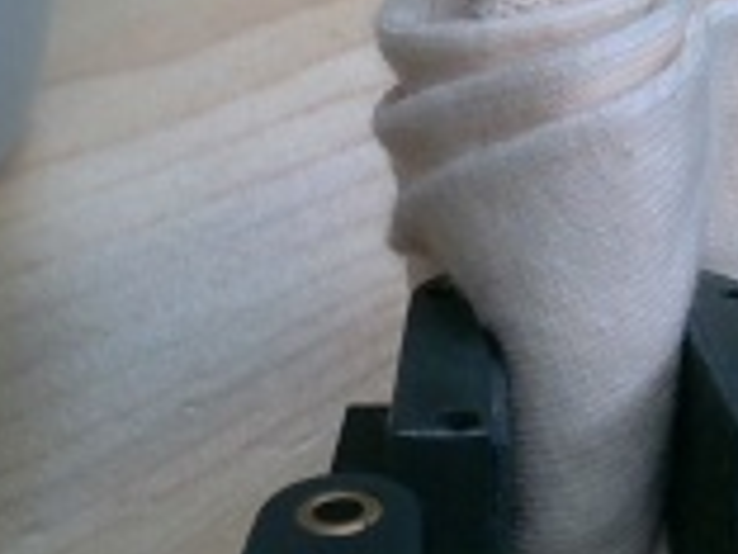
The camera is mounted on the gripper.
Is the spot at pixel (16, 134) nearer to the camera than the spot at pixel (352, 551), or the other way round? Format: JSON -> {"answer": "spot at pixel (352, 551)"}
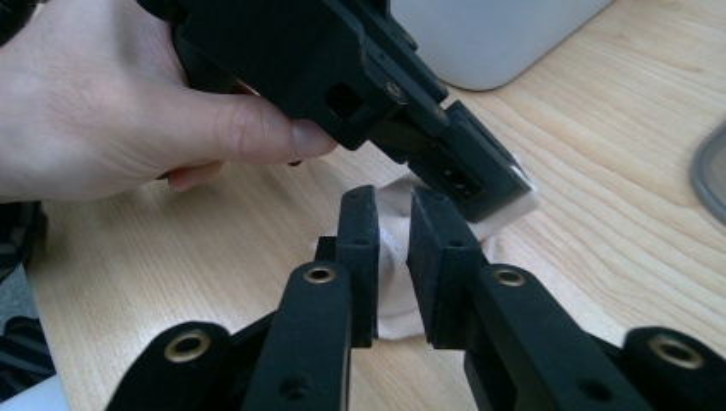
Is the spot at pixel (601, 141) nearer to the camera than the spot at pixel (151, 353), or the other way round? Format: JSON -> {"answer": "spot at pixel (151, 353)"}
